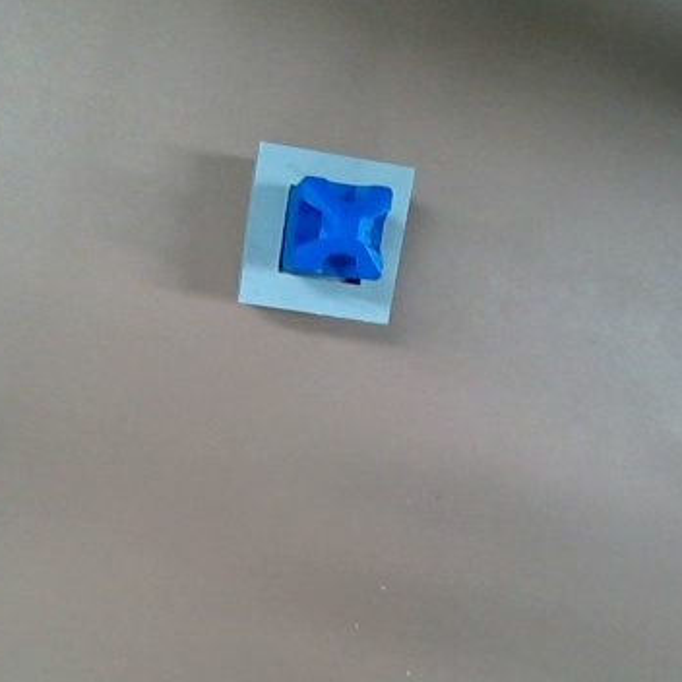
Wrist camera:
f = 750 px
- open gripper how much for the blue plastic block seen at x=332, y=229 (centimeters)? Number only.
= 5.4
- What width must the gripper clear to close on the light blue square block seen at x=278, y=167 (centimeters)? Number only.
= 9.1
